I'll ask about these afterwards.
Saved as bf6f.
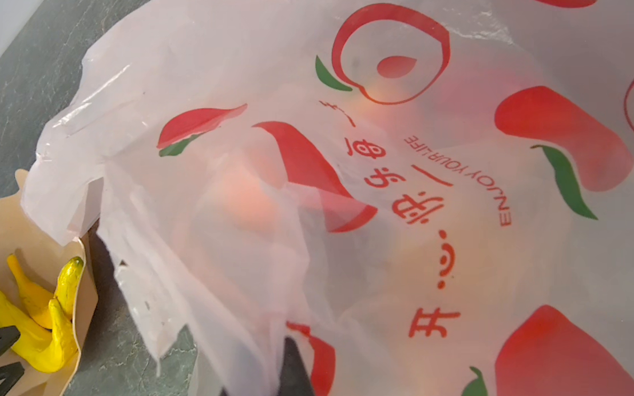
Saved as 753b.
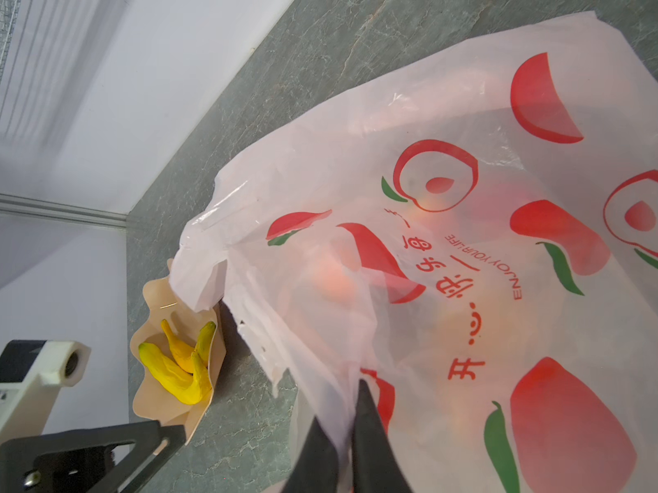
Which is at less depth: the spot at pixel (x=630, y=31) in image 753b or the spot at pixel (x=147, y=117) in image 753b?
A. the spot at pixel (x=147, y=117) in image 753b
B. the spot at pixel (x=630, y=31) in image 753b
B
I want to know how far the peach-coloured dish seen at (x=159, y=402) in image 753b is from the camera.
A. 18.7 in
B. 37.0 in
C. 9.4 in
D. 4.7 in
A
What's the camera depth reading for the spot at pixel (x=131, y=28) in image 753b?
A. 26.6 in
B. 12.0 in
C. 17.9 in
C
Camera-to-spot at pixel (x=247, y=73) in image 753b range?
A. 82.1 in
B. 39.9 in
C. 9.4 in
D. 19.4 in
D
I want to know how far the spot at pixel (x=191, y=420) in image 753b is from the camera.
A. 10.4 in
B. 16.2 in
B
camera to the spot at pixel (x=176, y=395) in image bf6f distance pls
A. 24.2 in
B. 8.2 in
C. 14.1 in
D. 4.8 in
C
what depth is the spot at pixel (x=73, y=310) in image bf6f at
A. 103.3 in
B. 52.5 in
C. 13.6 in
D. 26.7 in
C
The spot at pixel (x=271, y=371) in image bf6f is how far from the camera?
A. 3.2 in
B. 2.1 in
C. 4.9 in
A
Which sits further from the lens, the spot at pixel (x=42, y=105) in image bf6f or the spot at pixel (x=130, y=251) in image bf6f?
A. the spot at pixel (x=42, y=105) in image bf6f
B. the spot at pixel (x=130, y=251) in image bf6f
A
